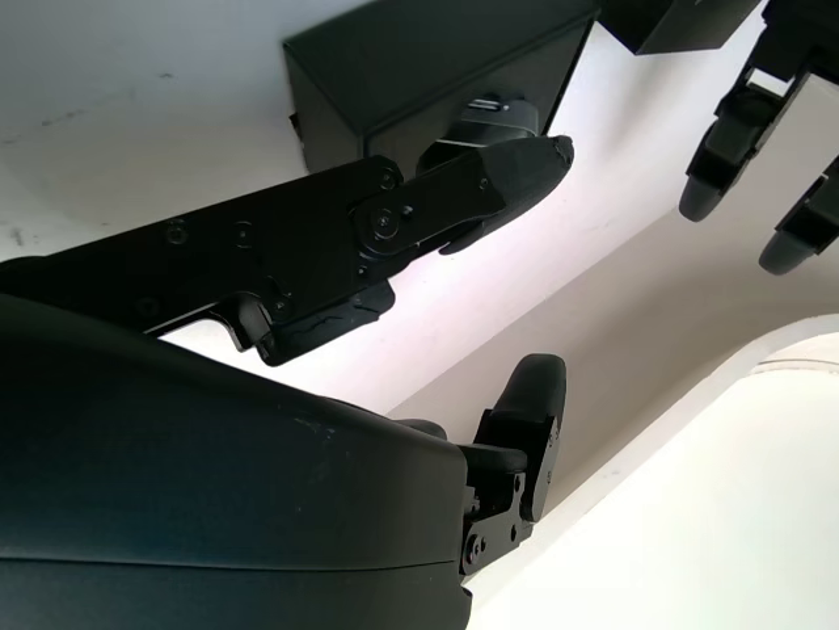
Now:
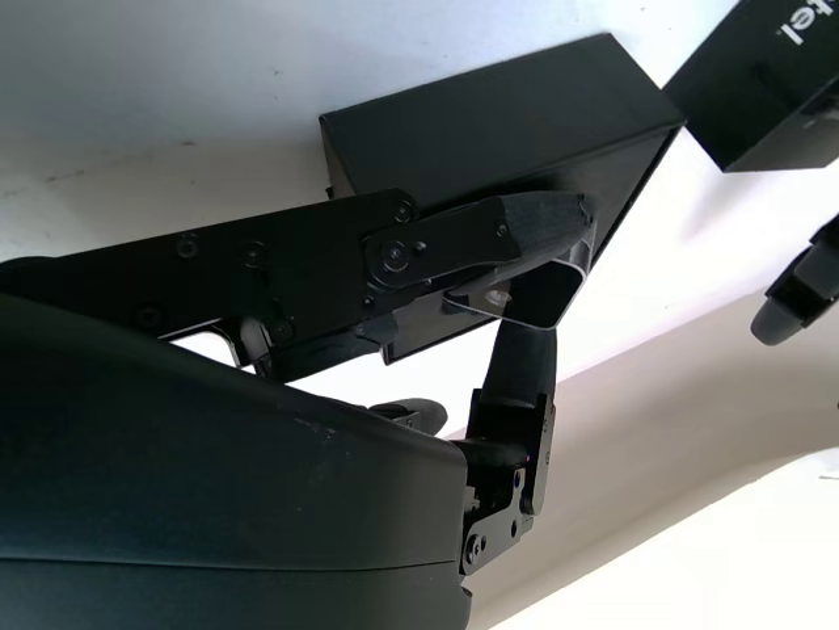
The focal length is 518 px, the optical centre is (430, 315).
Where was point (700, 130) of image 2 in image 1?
[611, 21]
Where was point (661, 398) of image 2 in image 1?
[616, 316]
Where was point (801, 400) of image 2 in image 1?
[739, 294]
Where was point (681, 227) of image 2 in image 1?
[607, 134]
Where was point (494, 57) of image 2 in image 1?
out of view
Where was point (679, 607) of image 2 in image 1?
[663, 498]
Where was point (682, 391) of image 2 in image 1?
[633, 306]
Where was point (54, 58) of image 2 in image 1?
out of view
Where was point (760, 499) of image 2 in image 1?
[718, 387]
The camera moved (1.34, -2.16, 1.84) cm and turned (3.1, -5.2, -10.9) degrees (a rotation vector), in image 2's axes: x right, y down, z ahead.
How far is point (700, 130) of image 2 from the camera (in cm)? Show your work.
In image 1: (611, 21)
Lens distortion: small
Corrected for the turn = (611, 21) rotated by (-3.1, 5.2, 10.9) degrees = (711, 90)
Disparity in y = 90 - 130 = -40 px
Pixels from centre = 90 - 315 = -225 px
Depth = (focal length * move down - pixels from centre * move ahead) / disparity = (518 * (-2.16) - (-225) * 1.84) / (-40) = (-1118.88 - (-414)) / (-40) = -704.88 / (-40) = 17.6 cm
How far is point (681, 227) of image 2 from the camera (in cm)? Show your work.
In image 1: (607, 134)
Lens distortion: small
Corrected for the turn = (607, 134) rotated by (-3.1, 5.2, 10.9) degrees = (687, 200)
Disparity in y = 200 - 227 = -27 px
Pixels from centre = 200 - 315 = -115 px
Depth = (focal length * move down - pixels from centre * move ahead) / disparity = (518 * (-2.16) - (-115) * 1.84) / (-27) = (-1118.88 - (-211.6)) / (-27) = -907.28 / (-27) = 33.6 cm
